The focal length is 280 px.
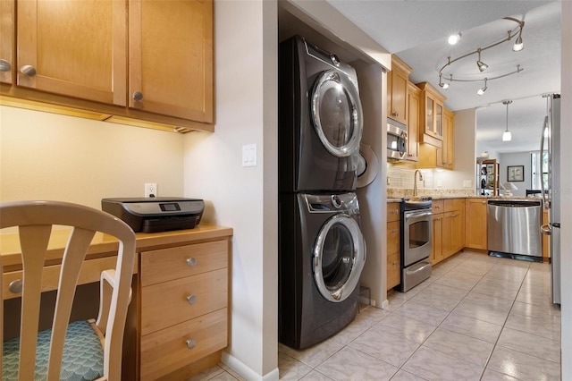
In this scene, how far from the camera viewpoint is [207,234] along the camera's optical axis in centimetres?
145

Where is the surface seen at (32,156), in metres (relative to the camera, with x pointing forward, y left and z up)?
(1.40, 1.25, 0.17)

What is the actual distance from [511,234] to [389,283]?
276cm

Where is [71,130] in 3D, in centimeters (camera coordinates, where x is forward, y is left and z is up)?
(151, 115, 32)

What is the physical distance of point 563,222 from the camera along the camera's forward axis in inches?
46.9

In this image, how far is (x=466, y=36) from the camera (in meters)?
2.66

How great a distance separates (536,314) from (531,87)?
10.5 ft

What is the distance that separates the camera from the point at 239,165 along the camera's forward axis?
1535 millimetres

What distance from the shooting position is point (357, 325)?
2072mm

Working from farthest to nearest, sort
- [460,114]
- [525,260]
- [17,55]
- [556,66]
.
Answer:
[460,114] > [525,260] > [556,66] > [17,55]

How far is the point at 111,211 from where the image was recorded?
1.42 meters

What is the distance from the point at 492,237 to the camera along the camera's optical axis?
13.9 ft

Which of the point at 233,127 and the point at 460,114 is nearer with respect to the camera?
the point at 233,127

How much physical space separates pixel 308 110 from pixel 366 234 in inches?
49.0

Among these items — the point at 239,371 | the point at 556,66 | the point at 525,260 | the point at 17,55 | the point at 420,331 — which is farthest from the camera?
the point at 525,260

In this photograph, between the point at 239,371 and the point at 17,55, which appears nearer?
the point at 17,55

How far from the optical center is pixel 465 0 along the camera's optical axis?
1.79m

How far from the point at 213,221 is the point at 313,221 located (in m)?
0.61

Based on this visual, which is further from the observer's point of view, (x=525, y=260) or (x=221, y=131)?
(x=525, y=260)

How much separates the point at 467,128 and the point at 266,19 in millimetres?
4813

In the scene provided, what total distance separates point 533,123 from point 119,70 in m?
7.79

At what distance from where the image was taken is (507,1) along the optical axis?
1822 millimetres

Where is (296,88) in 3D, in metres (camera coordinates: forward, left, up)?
(1.68, -0.06, 0.61)
